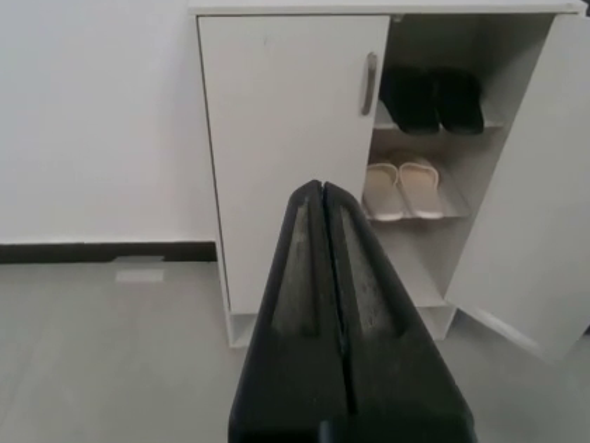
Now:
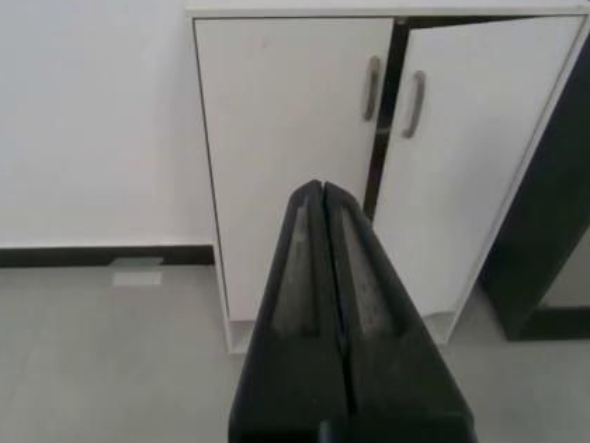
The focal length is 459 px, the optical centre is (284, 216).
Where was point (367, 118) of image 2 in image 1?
[364, 113]
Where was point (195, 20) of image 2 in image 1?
[199, 17]
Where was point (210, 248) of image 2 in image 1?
[212, 244]
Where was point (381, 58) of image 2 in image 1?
[378, 54]
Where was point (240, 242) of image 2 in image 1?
[242, 236]
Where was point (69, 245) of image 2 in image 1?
[73, 242]
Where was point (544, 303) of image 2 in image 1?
hidden
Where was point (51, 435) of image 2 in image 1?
[55, 427]
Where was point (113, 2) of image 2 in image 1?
[117, 2]
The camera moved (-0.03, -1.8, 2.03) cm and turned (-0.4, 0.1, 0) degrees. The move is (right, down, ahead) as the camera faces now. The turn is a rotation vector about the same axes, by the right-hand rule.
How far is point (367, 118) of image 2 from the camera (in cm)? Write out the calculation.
Match in image 1: (364, 113)
Lens distortion: small
Without the rotation = (364, 113) rotated by (0.4, -0.1, 0) degrees = (363, 110)
Disparity in y = 110 - 118 = -8 px, too small to triangulate
Estimated depth: about 72.6 cm
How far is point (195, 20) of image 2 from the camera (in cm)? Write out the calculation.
Match in image 1: (199, 17)
Lens distortion: small
Without the rotation = (199, 17) rotated by (0.4, -0.1, 0) degrees = (198, 13)
Disparity in y = 13 - 20 = -7 px, too small to triangulate
Estimated depth: about 58.9 cm
